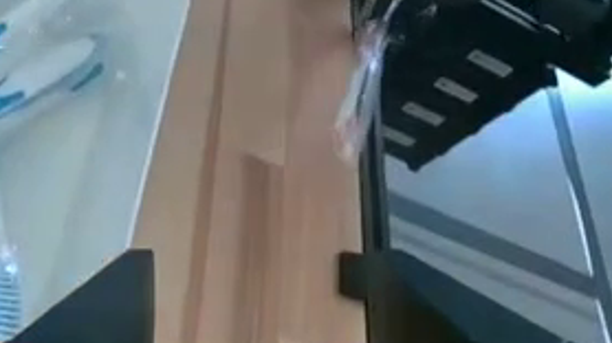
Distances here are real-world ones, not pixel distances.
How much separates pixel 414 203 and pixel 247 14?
4.607 feet

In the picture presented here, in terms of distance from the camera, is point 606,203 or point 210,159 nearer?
point 210,159

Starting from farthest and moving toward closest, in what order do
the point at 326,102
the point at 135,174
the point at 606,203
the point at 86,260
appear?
the point at 606,203 > the point at 326,102 > the point at 86,260 > the point at 135,174

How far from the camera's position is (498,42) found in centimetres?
63.9

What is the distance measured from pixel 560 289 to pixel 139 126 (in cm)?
188.5

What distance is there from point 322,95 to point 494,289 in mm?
1482

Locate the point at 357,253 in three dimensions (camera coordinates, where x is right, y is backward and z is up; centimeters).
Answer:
(2.7, -40.7, -4.6)

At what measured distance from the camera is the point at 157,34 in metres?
0.32

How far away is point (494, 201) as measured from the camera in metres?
2.03

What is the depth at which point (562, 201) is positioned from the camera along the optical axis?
2.24m

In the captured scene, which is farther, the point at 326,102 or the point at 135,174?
the point at 326,102

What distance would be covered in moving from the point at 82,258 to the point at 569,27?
0.52 meters

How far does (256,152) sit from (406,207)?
4.630 ft

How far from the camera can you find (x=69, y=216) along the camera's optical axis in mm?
311

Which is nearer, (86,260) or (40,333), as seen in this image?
(40,333)

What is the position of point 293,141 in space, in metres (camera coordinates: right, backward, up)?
(-0.009, -0.429, 0.018)

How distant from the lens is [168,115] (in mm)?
381

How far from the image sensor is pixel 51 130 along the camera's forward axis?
32.6cm

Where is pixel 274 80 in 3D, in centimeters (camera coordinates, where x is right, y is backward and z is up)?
(-2.1, -44.5, 5.7)

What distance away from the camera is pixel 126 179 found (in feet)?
0.93

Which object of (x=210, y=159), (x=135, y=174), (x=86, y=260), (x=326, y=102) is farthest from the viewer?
(x=326, y=102)

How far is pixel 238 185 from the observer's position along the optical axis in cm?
38.6

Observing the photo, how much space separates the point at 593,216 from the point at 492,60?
179.8 centimetres
